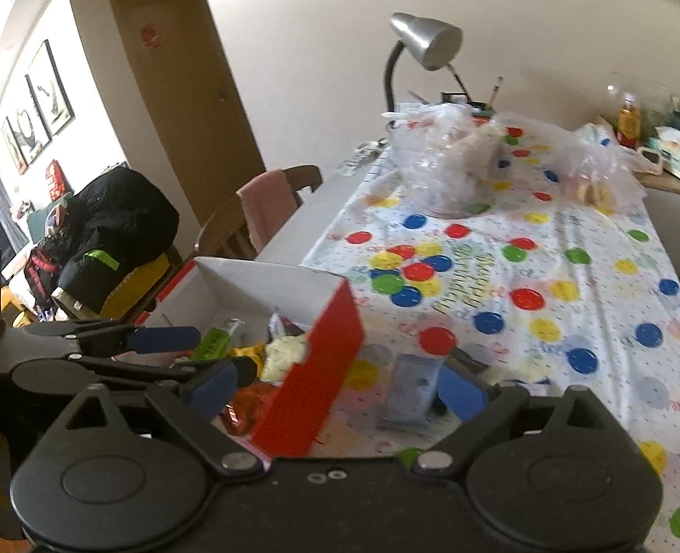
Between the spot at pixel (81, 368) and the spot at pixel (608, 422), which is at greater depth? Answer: spot at pixel (81, 368)
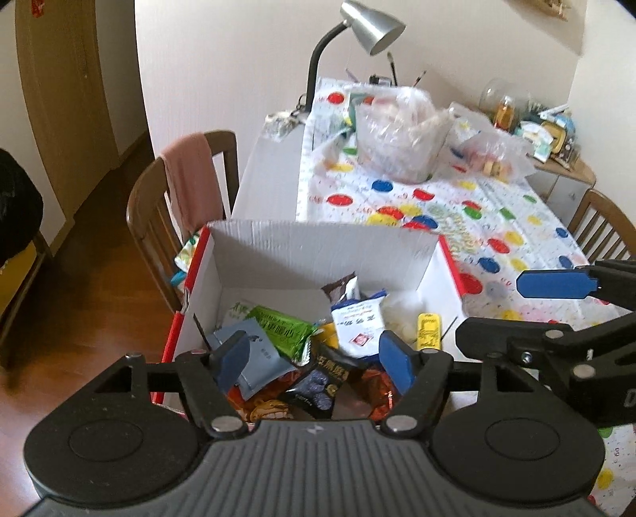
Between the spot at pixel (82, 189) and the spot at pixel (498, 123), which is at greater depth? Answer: spot at pixel (82, 189)
